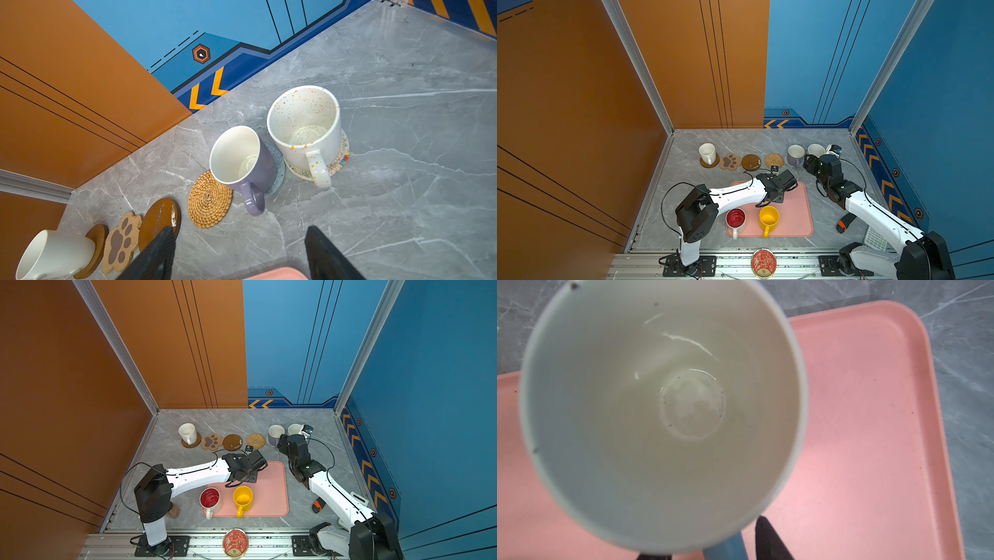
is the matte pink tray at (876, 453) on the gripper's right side yes
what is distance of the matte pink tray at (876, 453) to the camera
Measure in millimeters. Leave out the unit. 168
